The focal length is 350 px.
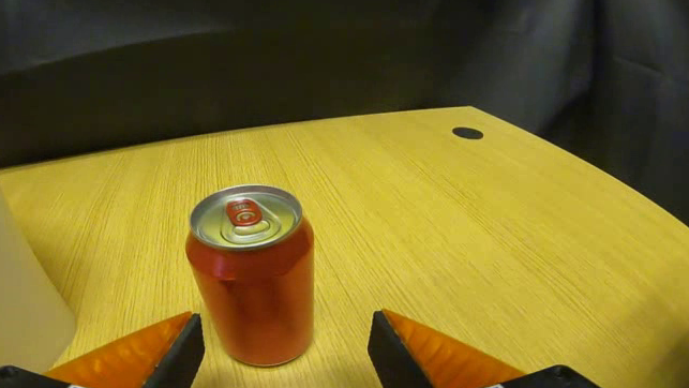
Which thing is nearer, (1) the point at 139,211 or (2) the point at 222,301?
(2) the point at 222,301

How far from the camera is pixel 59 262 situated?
0.216 metres

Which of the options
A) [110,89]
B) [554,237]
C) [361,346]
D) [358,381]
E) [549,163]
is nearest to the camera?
[358,381]

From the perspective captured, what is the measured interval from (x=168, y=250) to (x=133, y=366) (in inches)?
7.19

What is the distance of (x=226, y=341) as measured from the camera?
157mm

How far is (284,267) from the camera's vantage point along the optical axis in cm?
13.2

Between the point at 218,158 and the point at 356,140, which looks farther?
the point at 356,140

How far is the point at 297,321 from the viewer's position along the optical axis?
157 mm

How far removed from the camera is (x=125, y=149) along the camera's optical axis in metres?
0.419

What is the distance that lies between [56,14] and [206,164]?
309 mm

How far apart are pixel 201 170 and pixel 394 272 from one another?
0.260 meters

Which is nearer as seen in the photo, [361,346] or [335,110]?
[361,346]

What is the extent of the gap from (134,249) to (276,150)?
0.232 meters

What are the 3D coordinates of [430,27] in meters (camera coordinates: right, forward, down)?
(0.149, 0.484, -0.301)

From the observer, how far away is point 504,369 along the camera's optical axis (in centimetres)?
9.2

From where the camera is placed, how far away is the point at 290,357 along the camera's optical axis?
0.553ft

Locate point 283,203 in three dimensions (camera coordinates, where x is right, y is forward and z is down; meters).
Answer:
(-0.027, 0.147, 0.005)

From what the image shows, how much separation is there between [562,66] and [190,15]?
72.6 cm

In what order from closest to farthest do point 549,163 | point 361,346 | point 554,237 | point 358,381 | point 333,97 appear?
point 358,381 < point 361,346 < point 554,237 < point 549,163 < point 333,97

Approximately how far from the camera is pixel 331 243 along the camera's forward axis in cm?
27.1

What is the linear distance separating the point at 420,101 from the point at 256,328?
1.709ft

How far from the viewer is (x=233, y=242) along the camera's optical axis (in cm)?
12.5

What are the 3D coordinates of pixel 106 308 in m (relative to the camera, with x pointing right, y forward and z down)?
(-0.164, 0.187, 0.095)
